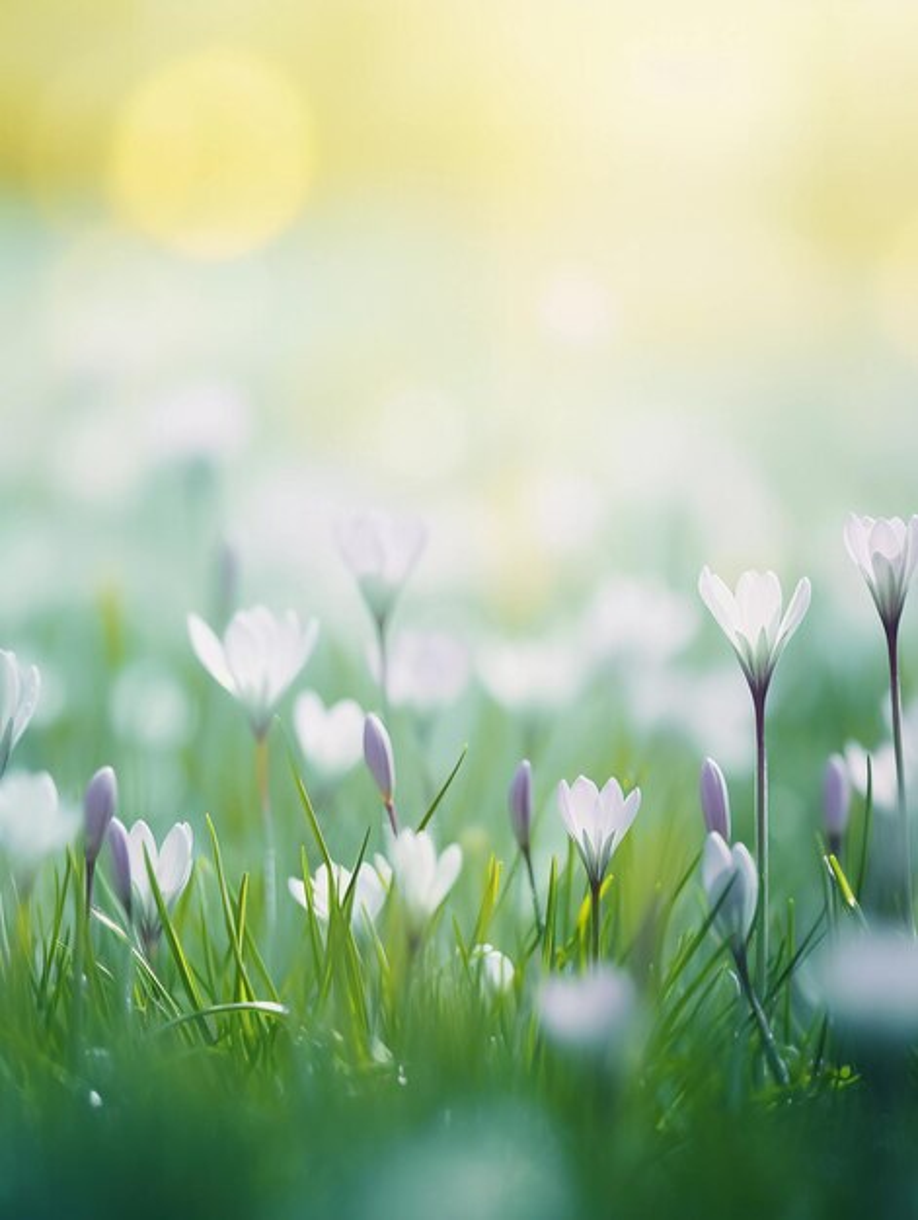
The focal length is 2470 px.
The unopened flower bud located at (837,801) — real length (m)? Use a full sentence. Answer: Measured end to end, the unopened flower bud located at (837,801) is approximately 0.03 metres.
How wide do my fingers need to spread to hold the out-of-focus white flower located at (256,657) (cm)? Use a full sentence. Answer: For the out-of-focus white flower located at (256,657), the width is 4 centimetres.
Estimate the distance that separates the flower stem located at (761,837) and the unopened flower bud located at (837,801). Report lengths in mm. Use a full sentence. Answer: Taking depth into account, the flower stem located at (761,837) and the unopened flower bud located at (837,801) are 88 millimetres apart.
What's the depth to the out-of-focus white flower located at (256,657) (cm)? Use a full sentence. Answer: From the lens, the out-of-focus white flower located at (256,657) is about 82 centimetres away.
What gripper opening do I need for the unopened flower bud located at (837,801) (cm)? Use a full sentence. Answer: For the unopened flower bud located at (837,801), the width is 1 centimetre.
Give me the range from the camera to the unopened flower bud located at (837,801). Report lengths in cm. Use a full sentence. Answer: The unopened flower bud located at (837,801) sits 81 centimetres from the camera.
